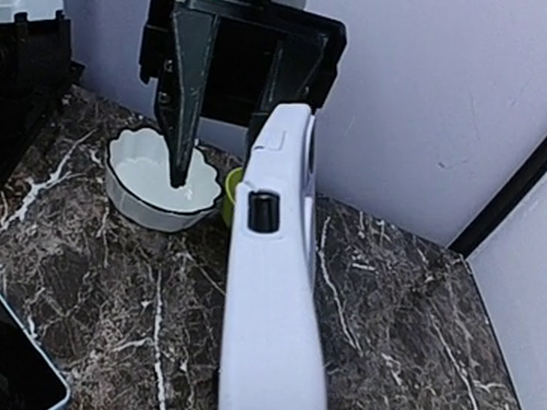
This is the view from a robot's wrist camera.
### I wonder if the point at (528, 24) is further away from the camera than the point at (198, 211). Write 1 for yes and 0 for no.
1

### Can you tell me whether the point at (335, 234) or the point at (0, 391) is closer to the camera?
the point at (0, 391)

### depth from camera for the point at (333, 225)
[centimeters]
~73.4 centimeters

### Could you estimate how far the point at (210, 44) is from the camera? [centimeters]
~22.1 centimeters

### depth of the point at (258, 210)
[centimeters]
~9.3 centimeters

